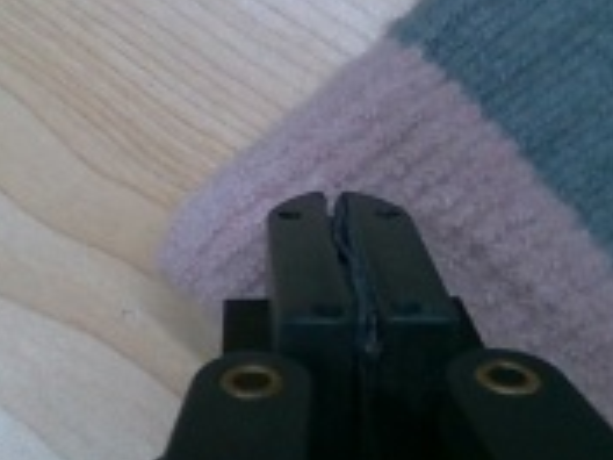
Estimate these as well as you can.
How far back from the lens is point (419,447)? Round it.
The distance between the lens and point (419,447) is 8 centimetres.
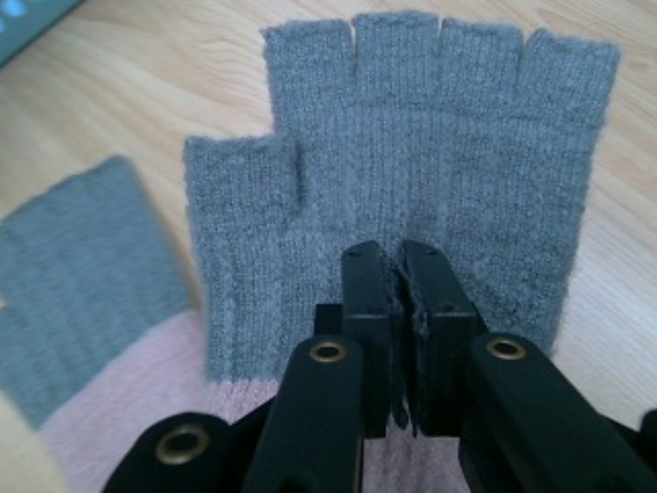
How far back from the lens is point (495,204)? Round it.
The distance between the lens and point (495,204) is 11 centimetres.
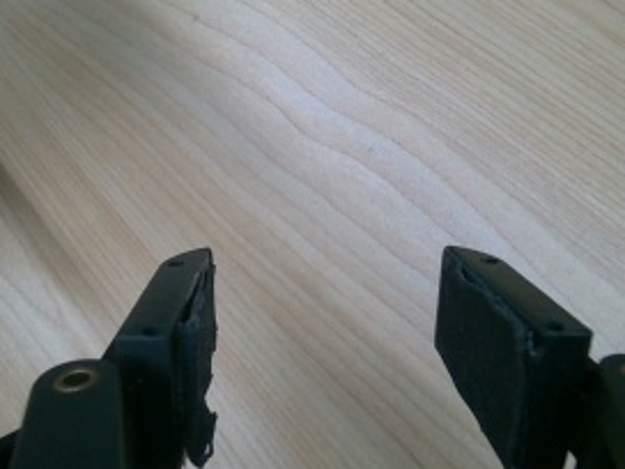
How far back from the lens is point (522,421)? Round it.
The distance between the lens and point (522,421) is 7 centimetres.
